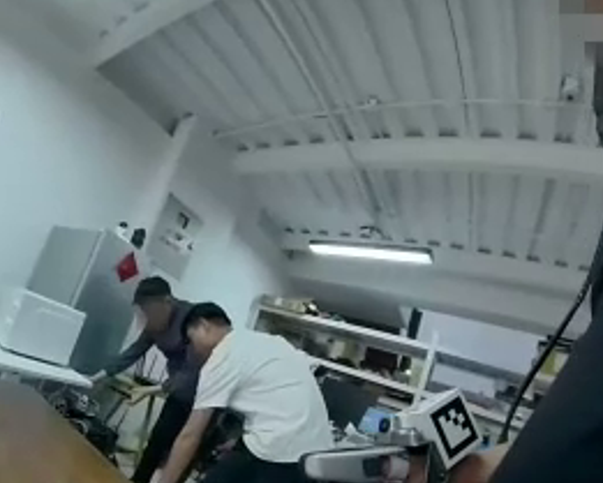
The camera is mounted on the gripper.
Input: Which object lies further away from the lens, the point at [172, 167] or the point at [88, 172]?
Output: The point at [172, 167]
Input: Which object lies further away from the lens, the point at [56, 440] or the point at [86, 299]?
Output: The point at [86, 299]
Input: Which object lies further away from the lens, the point at [306, 257] or the point at [345, 112]?
Output: The point at [306, 257]
Input: What distance is there between the point at [86, 299] and the point at [345, 112]?
Output: 6.8 ft
Input: Can you tell how far the point at [354, 419] is from the camera?
Output: 9.0 ft
